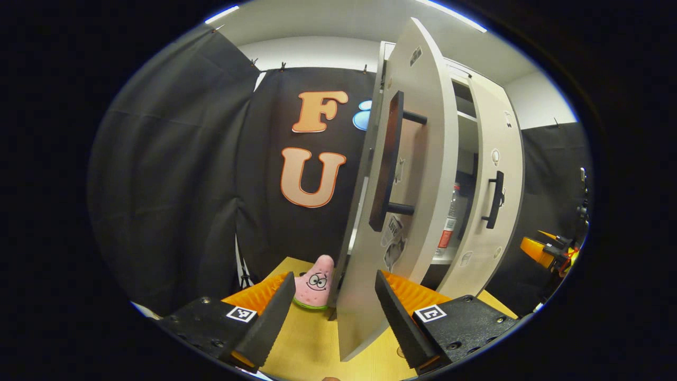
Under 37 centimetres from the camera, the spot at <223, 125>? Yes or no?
No.
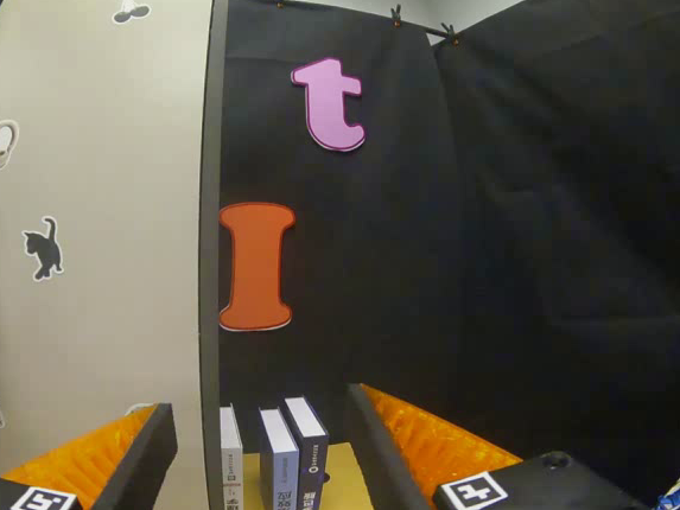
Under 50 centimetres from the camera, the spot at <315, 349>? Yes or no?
No.
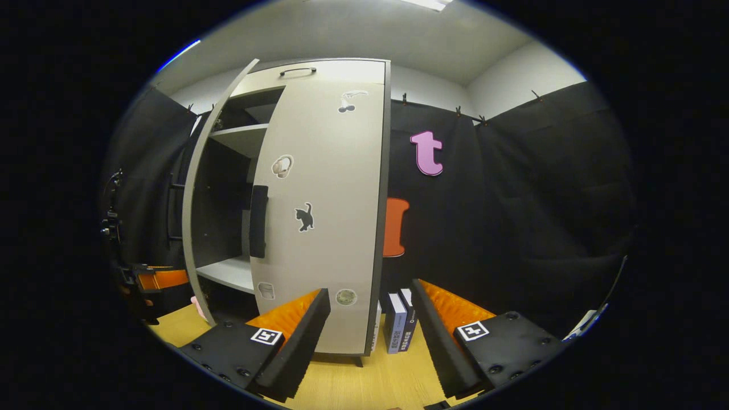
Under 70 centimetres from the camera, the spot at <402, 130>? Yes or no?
No.
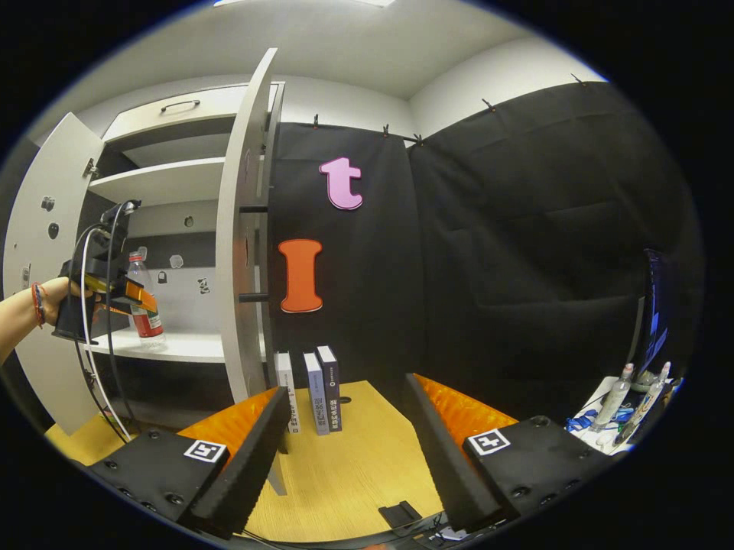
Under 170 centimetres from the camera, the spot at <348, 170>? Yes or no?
Yes.
